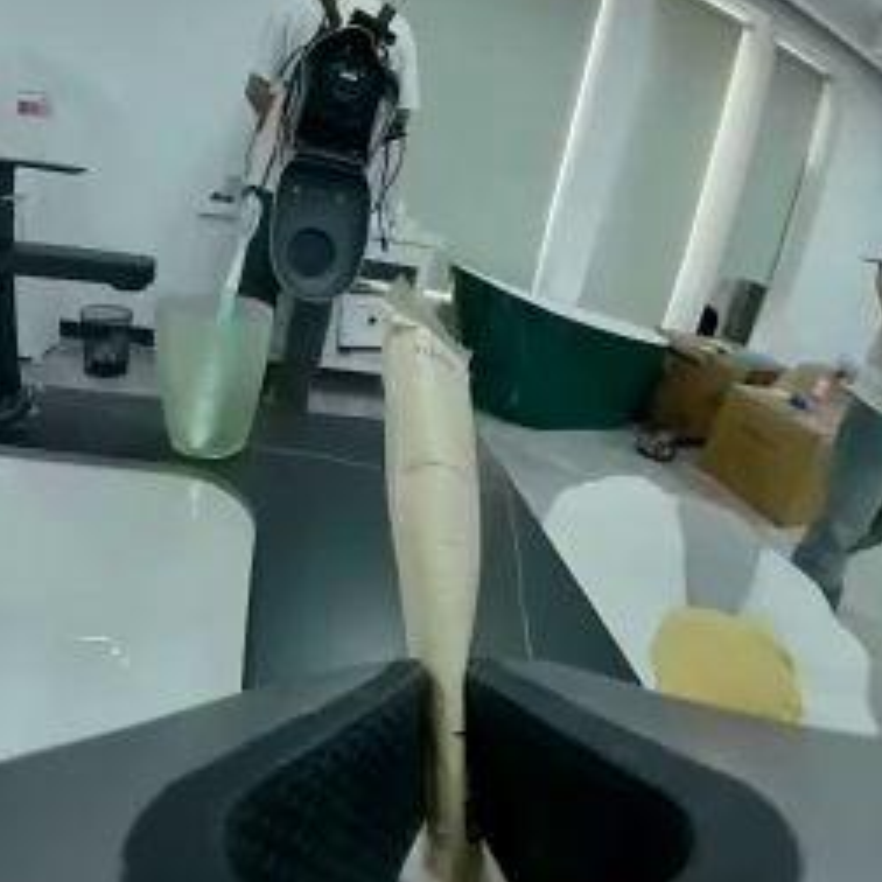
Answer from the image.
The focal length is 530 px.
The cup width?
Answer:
2.7 inches
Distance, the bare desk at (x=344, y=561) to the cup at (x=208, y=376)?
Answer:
5.6 inches
